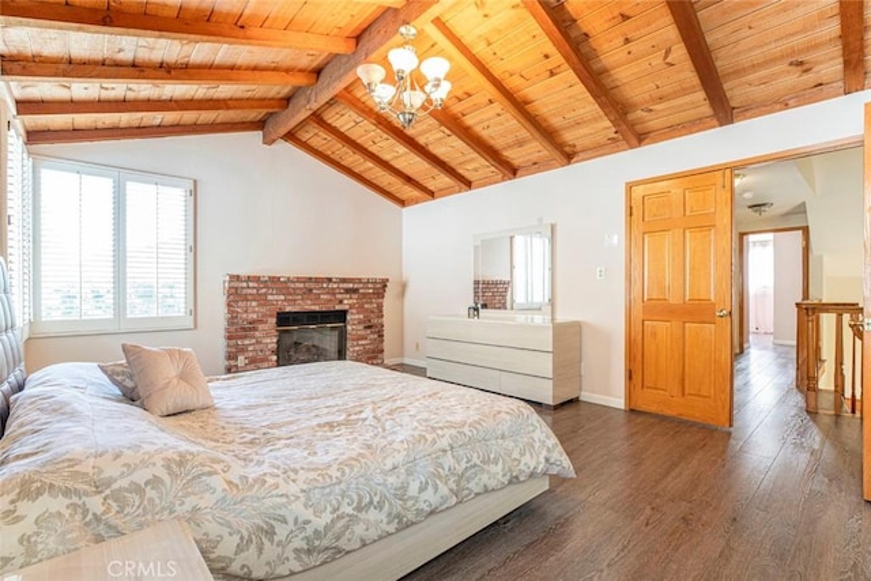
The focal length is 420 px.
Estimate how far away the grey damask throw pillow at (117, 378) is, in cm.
203.3
